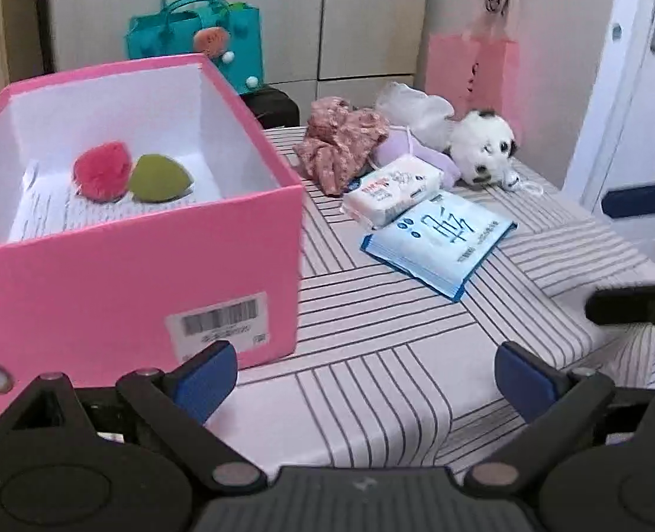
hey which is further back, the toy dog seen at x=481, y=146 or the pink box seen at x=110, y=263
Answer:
The toy dog
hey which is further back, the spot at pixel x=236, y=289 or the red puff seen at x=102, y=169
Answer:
The red puff seen at x=102, y=169
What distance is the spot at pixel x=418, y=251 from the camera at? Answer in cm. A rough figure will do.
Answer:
32 cm
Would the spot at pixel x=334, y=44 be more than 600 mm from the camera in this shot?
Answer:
Yep
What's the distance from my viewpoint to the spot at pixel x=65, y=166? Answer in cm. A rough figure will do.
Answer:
39 cm
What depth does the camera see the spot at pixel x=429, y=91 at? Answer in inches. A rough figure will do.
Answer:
45 in
